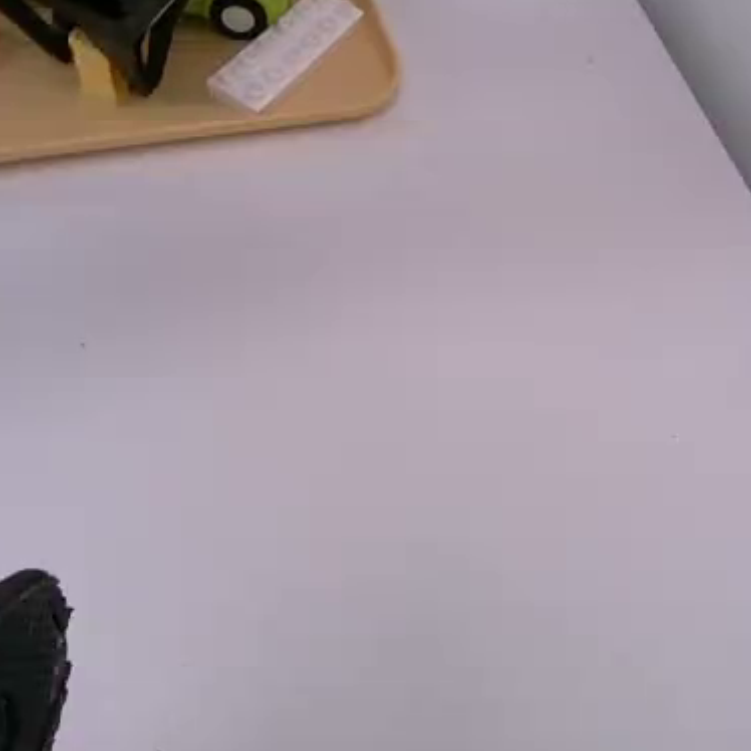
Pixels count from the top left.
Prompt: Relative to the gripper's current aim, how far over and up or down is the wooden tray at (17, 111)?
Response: Left: 20.1 cm; up: 0.2 cm

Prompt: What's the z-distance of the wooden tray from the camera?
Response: 36.8 cm

